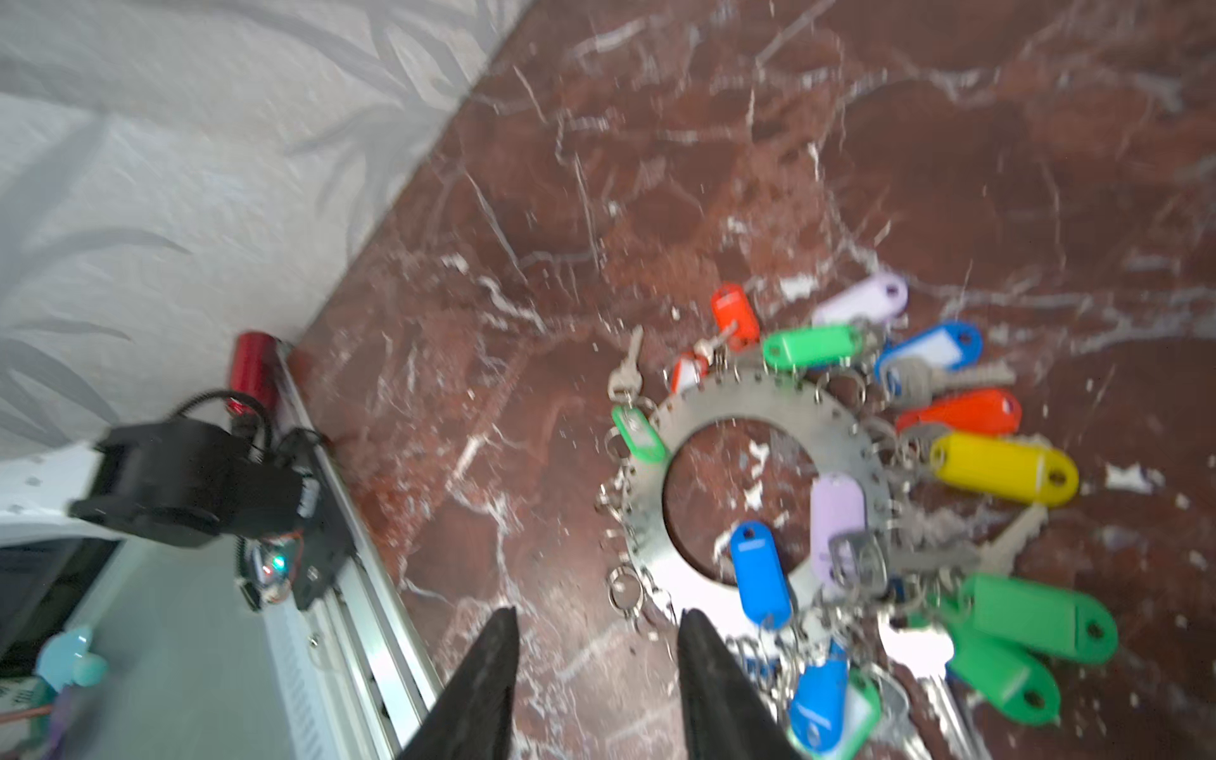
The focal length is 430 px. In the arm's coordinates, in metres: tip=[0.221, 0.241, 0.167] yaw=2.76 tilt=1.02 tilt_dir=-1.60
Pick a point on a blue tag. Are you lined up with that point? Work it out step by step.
Blue tag: pixel (753, 547)
Spot straight below the gripper: (740, 617)
Error right in the image ≈ 0.013 m
Error up in the image ≈ 0.030 m
Image right, in the arm's axes = (cos(yaw), sin(yaw)) = (cos(2.76), sin(2.76)) = (-0.928, 0.372)
Image up, in the arm's axes = (-sin(yaw), cos(yaw)) = (-0.372, -0.928)
Move = error right * image right + error up * image up = 0.013 * (-0.928, 0.372) + 0.030 * (-0.372, -0.928) = (-0.023, -0.023) m
Target = tip + move = (0.221, 0.241) + (-0.023, -0.023) = (0.198, 0.218) m
Length of the move = sqrt((-0.023)^2 + (-0.023)^2) = 0.033 m
Lined up (within 0.02 m)? 0.033 >= 0.02, so no
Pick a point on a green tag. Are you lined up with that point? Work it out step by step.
Green tag: pixel (808, 346)
Spot straight below the gripper: (740, 617)
Error right in the image ≈ 0.060 m
Error up in the image ≈ 0.122 m
Image right, in the arm's axes = (cos(yaw), sin(yaw)) = (cos(2.76), sin(2.76)) = (-0.928, 0.372)
Image up, in the arm's axes = (-sin(yaw), cos(yaw)) = (-0.372, -0.928)
Move = error right * image right + error up * image up = 0.060 * (-0.928, 0.372) + 0.122 * (-0.372, -0.928) = (-0.101, -0.091) m
Target = tip + move = (0.221, 0.241) + (-0.101, -0.091) = (0.120, 0.150) m
Length of the move = sqrt((-0.101)^2 + (-0.091)^2) = 0.136 m
Lined up (within 0.02 m)? 0.136 >= 0.02, so no
